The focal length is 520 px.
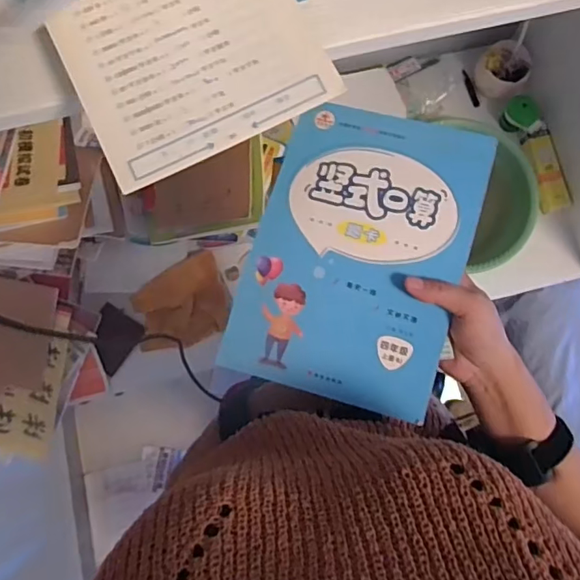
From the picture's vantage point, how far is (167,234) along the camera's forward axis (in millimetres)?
899

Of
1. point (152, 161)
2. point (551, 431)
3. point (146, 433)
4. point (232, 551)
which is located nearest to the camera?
point (232, 551)

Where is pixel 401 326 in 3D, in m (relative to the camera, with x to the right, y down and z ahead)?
(0.088, 0.028, 0.408)

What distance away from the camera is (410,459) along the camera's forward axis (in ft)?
0.993

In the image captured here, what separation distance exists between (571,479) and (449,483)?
172mm

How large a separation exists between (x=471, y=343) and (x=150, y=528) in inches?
10.01

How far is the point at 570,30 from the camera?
2.674ft

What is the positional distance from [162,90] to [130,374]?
1.203m

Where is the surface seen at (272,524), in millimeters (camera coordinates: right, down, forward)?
(-8, 119, 280)

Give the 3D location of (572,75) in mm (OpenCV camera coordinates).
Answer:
(493, -375, 838)

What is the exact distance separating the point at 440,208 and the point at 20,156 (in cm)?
71.5

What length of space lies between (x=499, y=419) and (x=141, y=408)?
4.016ft

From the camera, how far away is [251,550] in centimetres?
26.5

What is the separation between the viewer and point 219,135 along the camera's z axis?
35.2 centimetres

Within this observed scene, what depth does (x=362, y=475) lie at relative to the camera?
0.303 m

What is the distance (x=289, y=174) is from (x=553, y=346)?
3.480ft

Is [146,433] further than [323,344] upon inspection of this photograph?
Yes

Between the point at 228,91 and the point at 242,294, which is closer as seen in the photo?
the point at 228,91

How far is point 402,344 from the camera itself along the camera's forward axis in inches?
16.06

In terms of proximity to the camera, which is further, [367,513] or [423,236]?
[423,236]

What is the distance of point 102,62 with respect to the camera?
36.6cm

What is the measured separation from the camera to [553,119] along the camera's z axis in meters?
0.914

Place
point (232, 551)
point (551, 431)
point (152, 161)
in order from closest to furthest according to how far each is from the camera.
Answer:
1. point (232, 551)
2. point (152, 161)
3. point (551, 431)
